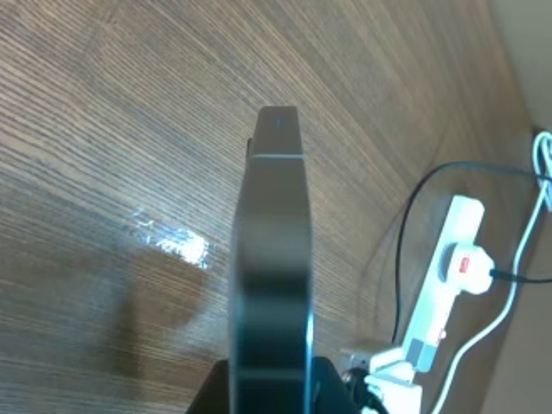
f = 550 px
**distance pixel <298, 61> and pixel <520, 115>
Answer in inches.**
approx 19.8 inches

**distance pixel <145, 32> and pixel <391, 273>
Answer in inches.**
approx 14.4 inches

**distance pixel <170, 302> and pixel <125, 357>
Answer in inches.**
approx 1.6 inches

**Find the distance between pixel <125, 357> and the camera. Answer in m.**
About 0.313 meters from the camera.

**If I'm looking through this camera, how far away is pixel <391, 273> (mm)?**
The camera is 551 millimeters from pixel <391, 273>.

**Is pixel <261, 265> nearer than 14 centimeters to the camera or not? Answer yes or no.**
Yes.

